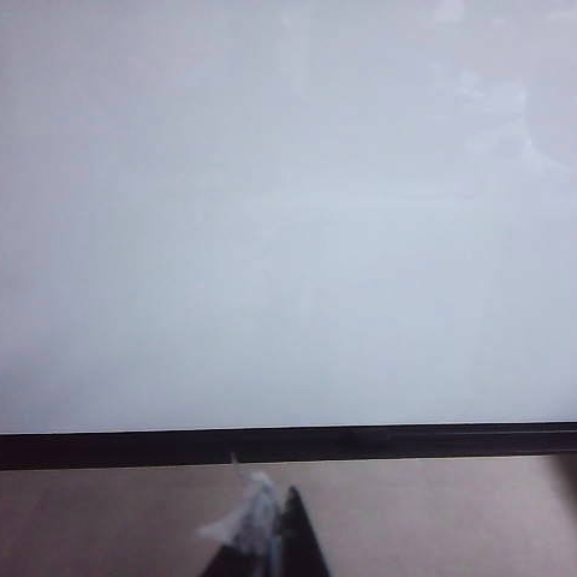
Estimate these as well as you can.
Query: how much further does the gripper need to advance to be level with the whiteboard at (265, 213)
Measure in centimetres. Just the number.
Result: 32
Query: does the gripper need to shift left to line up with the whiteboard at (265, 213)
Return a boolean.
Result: True
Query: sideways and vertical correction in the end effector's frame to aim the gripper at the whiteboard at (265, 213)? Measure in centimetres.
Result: left: 4, down: 7
